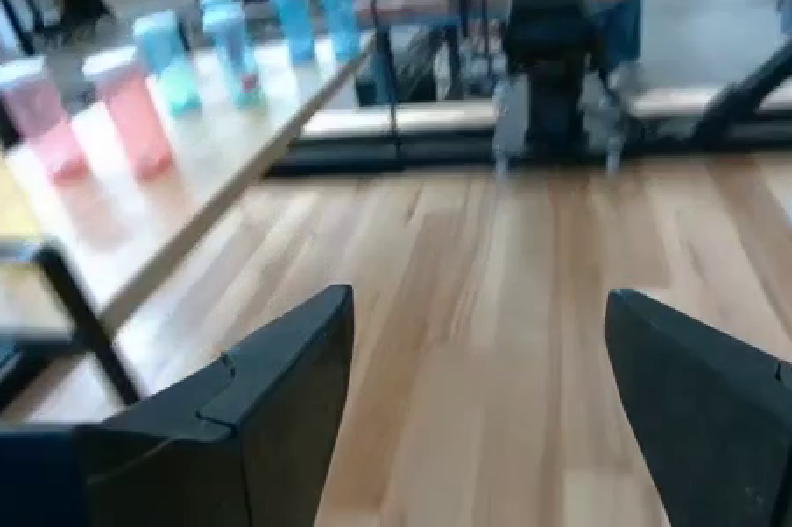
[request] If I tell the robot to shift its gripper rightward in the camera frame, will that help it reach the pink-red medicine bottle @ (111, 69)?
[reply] no
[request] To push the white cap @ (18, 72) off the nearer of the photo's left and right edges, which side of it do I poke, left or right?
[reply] right
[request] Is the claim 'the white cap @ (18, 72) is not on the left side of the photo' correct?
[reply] no
